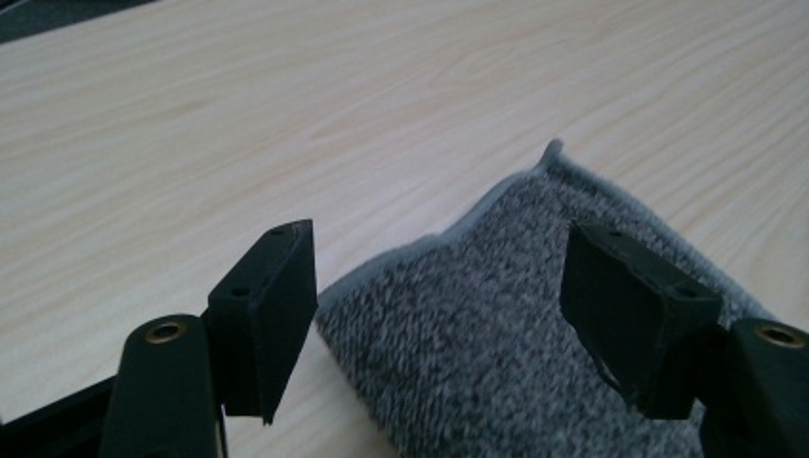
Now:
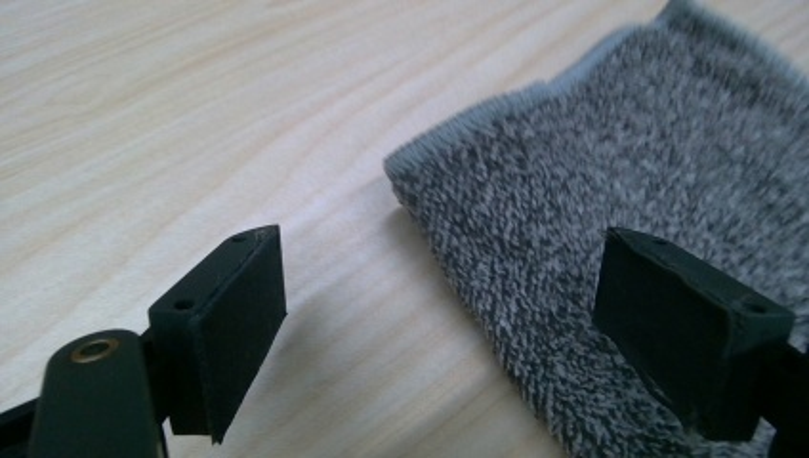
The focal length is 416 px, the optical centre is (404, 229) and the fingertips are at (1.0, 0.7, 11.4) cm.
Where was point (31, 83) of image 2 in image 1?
[132, 202]
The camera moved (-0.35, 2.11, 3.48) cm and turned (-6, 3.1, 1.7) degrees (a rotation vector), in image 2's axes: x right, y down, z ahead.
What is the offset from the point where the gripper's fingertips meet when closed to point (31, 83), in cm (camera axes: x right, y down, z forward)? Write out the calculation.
In image 1: (132, 202)
Lens distortion: small
With the camera's turn undone = (132, 202) rotated by (6, -3.1, -1.7) degrees = (94, 165)
Parallax in y = 165 - 83 = 82 px
Pixels from centre = 165 - 229 = -64 px
Depth = (focal length * move down - pixels from centre * move ahead) / parallax = (416 * 2.11 - (-64) * 3.48) / 82 = (877.76 - (-222.72)) / 82 = 1100.48 / 82 = 13.4 cm
Right of the camera: about -12.2 cm
Down from the camera: about -4.8 cm
From the fingertips = (right, down, depth) - fingertips = (-12.2, -4.8, 13.4) - (1.0, 0.7, 11.4) = (-13.2, -5.5, 2.0) cm
Between the fingers? no
